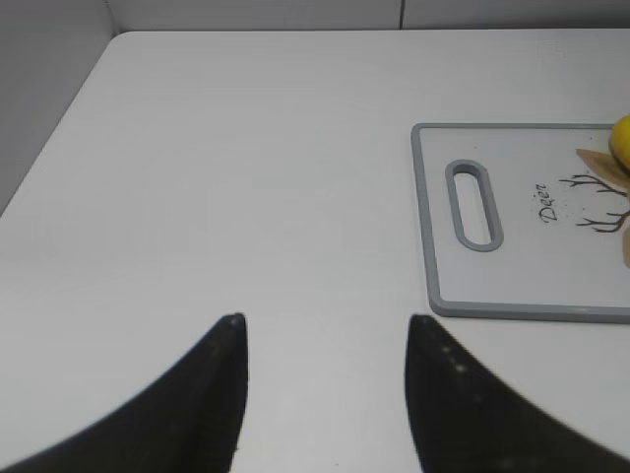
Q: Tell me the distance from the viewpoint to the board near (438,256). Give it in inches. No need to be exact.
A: I'd estimate 16 inches.
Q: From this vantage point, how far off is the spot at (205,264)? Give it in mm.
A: About 407 millimeters.
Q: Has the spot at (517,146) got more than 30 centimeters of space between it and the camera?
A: yes
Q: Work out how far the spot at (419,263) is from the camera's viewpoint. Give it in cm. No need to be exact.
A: The spot at (419,263) sits about 40 centimeters away.
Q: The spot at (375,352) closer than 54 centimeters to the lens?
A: yes
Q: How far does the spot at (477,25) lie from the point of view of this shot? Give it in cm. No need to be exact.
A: The camera is 64 centimeters from the spot at (477,25).
